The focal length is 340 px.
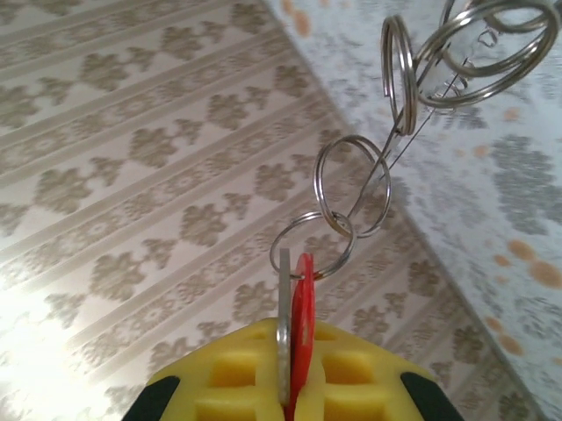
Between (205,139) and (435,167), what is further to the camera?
(205,139)

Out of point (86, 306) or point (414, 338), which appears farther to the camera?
point (414, 338)

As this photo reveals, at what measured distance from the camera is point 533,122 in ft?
1.14

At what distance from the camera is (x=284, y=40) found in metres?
0.63

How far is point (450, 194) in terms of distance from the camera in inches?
19.07

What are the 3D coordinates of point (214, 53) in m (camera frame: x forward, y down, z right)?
(0.584, -0.271, -0.119)

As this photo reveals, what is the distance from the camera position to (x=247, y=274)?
520 mm

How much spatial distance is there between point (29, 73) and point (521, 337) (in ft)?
2.72

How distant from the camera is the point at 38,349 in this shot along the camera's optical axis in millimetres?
425

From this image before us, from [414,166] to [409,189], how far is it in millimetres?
49

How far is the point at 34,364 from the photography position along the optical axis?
16.56 inches

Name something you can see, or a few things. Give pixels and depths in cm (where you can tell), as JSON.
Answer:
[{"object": "large thin silver wire keyring", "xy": [491, 48]}, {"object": "coiled ring", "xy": [399, 79]}, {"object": "flat silver metal blade", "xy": [284, 333], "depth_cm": 6.6}, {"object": "small silver split ring", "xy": [320, 246]}]

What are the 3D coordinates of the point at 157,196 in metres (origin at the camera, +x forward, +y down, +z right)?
(0.506, -0.021, -0.187)

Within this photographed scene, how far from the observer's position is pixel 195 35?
581mm

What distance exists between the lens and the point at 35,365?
16.55 inches

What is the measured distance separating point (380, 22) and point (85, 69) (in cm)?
43.3

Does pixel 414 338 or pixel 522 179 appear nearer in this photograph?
pixel 522 179

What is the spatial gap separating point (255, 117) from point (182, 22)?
208 mm
